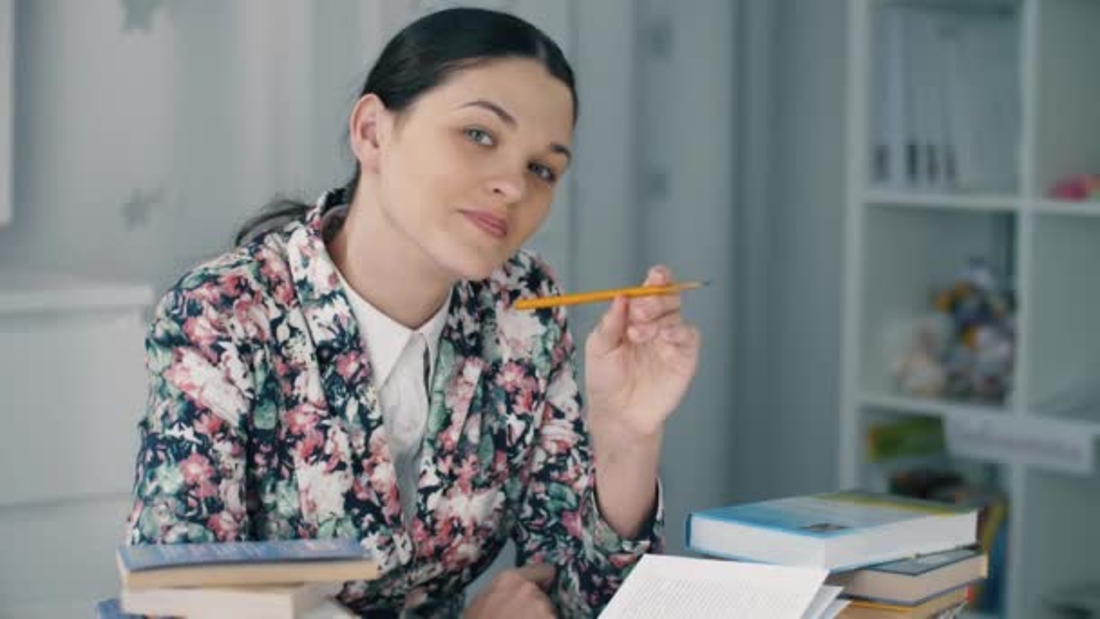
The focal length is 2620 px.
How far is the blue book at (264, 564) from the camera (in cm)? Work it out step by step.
Opposite edges: (117, 567), (374, 561)
True span ≈ 20.9 cm
Span in the image = sqrt((374 - 117)^2 + (567 - 561)^2) = 257 px
Depth = focal length * true span / span in the image = 2620 * 20.9 / 257 = 213.1 cm
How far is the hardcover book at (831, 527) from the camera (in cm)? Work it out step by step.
Opposite edges: (685, 531), (976, 531)
True span ≈ 26.8 cm
Span in the image = 976 - 685 = 291 px
Depth = focal length * true span / span in the image = 2620 * 26.8 / 291 = 241.3 cm
